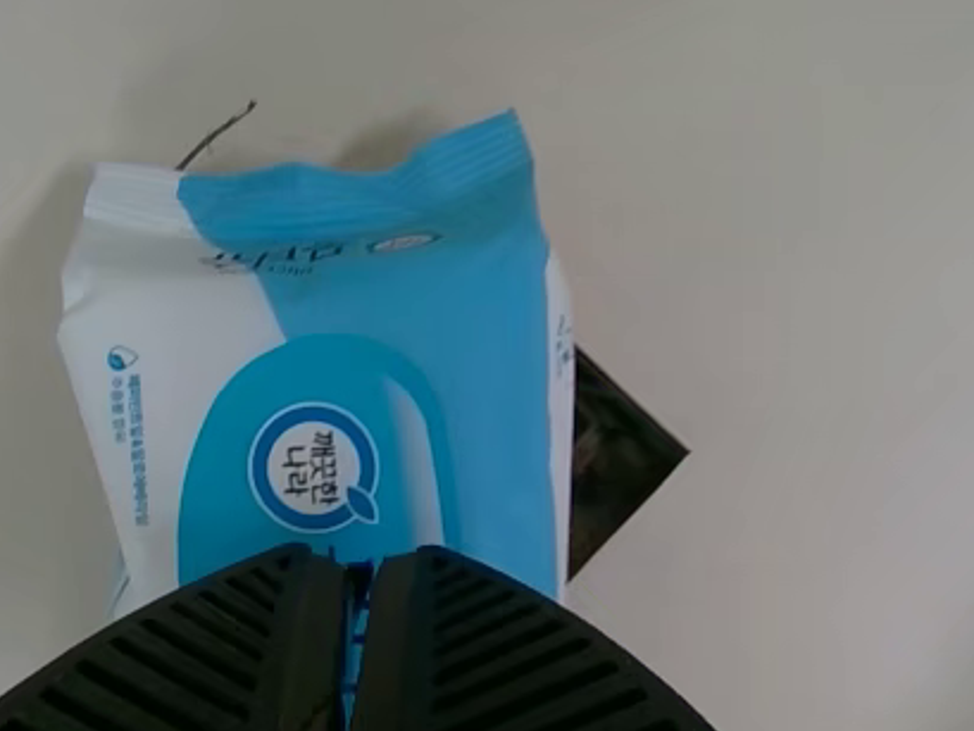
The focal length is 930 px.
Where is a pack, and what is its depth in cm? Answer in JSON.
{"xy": [356, 386], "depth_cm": 13.9}
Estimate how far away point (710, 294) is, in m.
0.19
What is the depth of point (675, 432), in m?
0.19
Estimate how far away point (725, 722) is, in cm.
20.6
